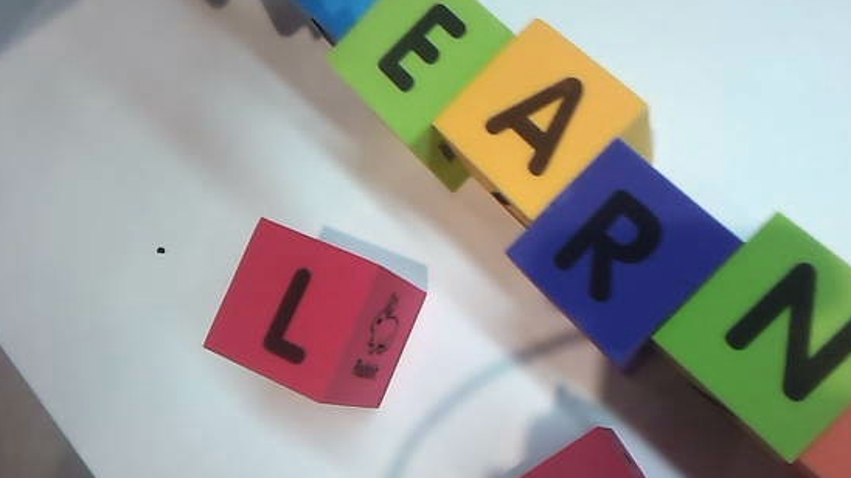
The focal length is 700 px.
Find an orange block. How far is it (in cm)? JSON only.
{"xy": [545, 107], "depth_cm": 22.6}
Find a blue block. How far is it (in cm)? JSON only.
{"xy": [621, 247], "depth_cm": 21.2}
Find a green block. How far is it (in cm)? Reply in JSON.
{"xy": [746, 374], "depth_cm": 19.6}
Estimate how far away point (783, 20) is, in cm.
25.8
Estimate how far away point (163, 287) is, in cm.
31.8
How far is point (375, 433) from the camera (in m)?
0.279
